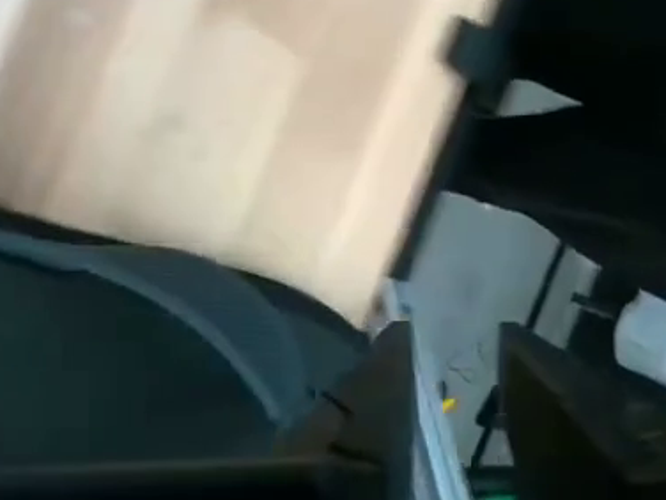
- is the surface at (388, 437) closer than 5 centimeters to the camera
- no
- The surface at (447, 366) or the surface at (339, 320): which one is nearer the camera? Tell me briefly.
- Closer: the surface at (339, 320)
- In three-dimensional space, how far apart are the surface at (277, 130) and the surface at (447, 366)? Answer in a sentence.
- I get 158.0 centimeters.
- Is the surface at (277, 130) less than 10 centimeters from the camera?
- no
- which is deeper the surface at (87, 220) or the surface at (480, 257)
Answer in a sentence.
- I think the surface at (480, 257).
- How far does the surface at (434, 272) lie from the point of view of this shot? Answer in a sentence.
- It's roughly 157.7 centimeters from the lens.
